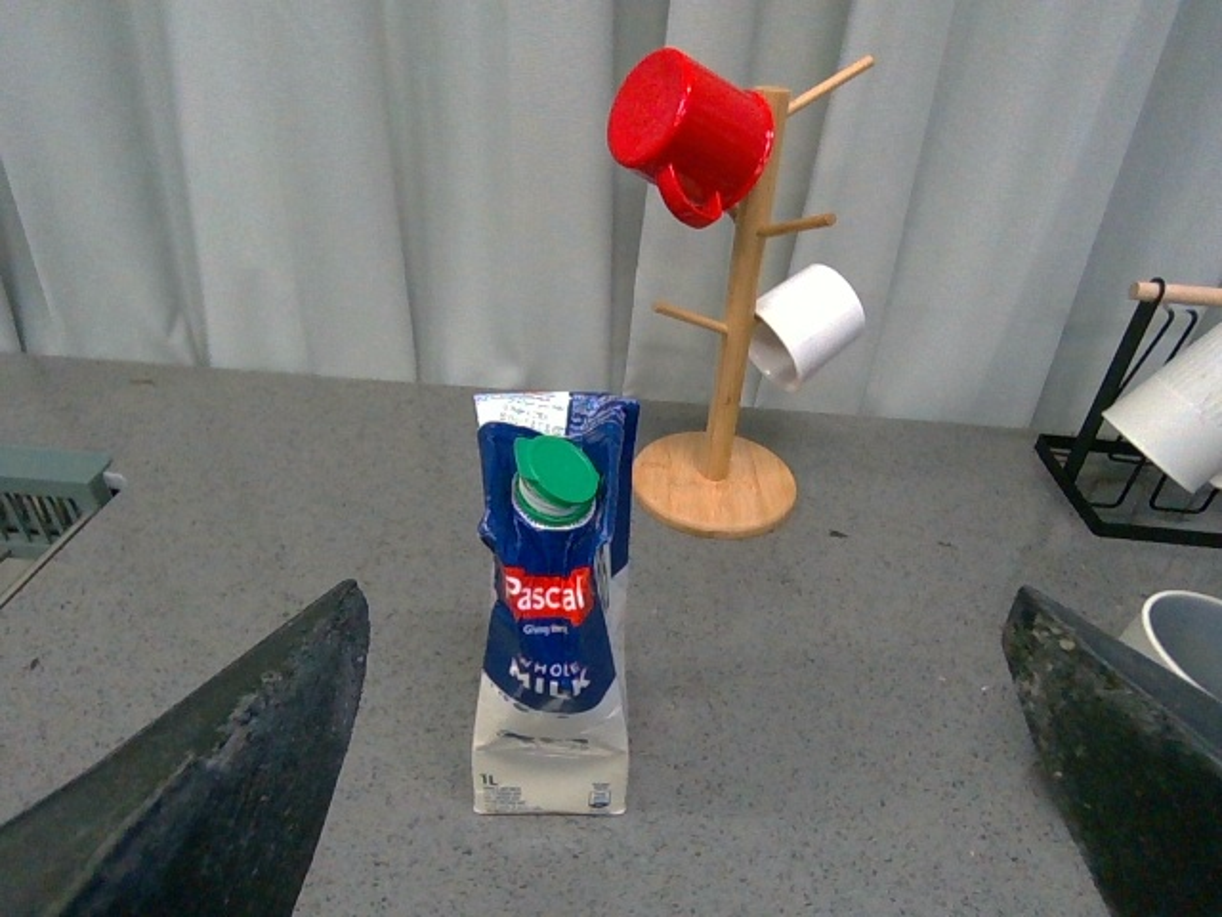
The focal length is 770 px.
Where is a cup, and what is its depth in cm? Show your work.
Position in the image: (684, 128)
Endpoints: (615, 101), (757, 177)
Size in the image = sqrt((757 - 615)^2 + (177 - 101)^2) = 161 px
Real size: about 9.1 cm
Distance from the camera = focal length * real size / size in the image = 770 * 9.1 / 161 = 43.5 cm
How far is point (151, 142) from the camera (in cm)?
63.6
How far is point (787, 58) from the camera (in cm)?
57.1
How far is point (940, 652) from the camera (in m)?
0.475
